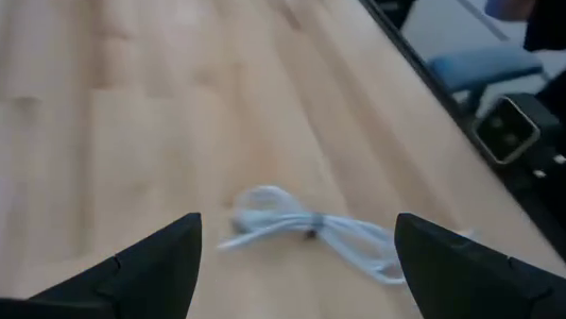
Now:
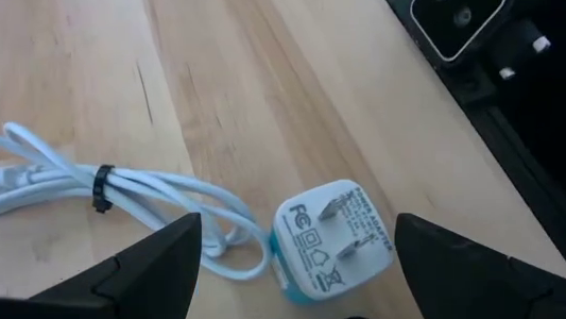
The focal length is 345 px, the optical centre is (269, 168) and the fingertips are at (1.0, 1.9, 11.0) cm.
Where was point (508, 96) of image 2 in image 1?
[541, 187]
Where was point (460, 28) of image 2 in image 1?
[508, 145]
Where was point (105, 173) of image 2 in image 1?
[320, 218]
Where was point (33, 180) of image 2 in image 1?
[281, 218]
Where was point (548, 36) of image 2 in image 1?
[564, 154]
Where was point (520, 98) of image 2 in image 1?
[550, 189]
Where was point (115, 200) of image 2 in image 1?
[325, 235]
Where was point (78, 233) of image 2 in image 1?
[294, 253]
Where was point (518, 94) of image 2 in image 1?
[548, 186]
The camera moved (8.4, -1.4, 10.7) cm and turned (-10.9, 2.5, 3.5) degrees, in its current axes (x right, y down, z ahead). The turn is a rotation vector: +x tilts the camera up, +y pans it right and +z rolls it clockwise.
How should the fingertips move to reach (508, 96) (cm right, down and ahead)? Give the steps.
Match in image 1: (541, 187)
Lens distortion: small, but the parallax is too slight for a reliable depth
Depth ~ 17.2 cm
Right of the camera = (x - centre x) * depth / focal length = (508 - 269) * 17.2 / 345 = 11.9 cm
Down from the camera = (y - centre y) * depth / focal length = (96 - 168) * 17.2 / 345 = -3.6 cm
From the fingertips = (right, down, depth) - fingertips = (11.9, -3.6, 17.2) - (1.0, 1.9, 11.0) = (10.9, -5.5, 6.2) cm
Would closing now pinch that exact spot? no
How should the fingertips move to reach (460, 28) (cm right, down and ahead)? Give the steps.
Match in image 1: (508, 145)
Lens distortion: small
Without the rotation = (508, 145) rotated by (10.9, -2.5, -3.5) degrees = (490, 65)
Parallax in y = 65 - 28 = 37 px
Pixels from centre = 65 - 168 = -103 px
Depth = (focal length * move down - pixels from centre * move ahead) / parallax = (345 * (-1.4) - (-103) * 10.7) / 37 = (-483 - (-1102.1)) / 37 = 619.1 / 37 = 16.7 cm
Right of the camera = (x - centre x) * depth / focal length = (460 - 269) * 16.7 / 345 = 9.2 cm
Down from the camera = (y - centre y) * depth / focal length = (28 - 168) * 16.7 / 345 = -6.8 cm
From the fingertips = (right, down, depth) - fingertips = (9.2, -6.8, 16.7) - (1.0, 1.9, 11.0) = (8.2, -8.7, 5.7) cm
Would closing now pinch that exact spot? no
